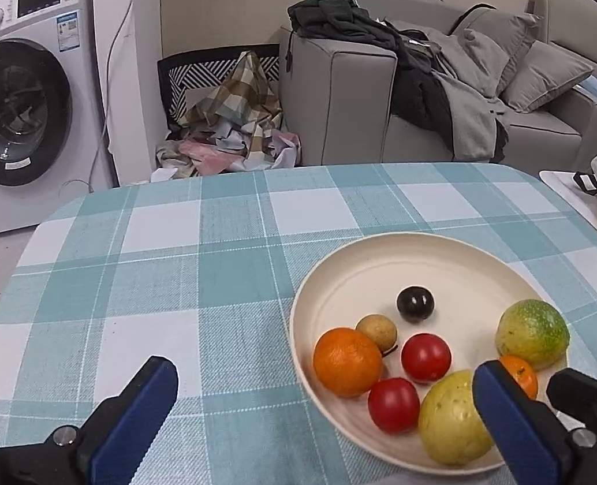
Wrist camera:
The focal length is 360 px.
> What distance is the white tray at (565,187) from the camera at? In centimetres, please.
65.0
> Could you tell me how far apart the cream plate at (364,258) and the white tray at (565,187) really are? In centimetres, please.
69.5
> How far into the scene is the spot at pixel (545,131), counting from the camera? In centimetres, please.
104.6
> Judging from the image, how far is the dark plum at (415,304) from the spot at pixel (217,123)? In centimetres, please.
133.9
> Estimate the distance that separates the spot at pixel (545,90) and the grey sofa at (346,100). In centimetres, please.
95.3
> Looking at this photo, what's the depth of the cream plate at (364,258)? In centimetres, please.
27.5
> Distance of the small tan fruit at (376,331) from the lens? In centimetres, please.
20.7
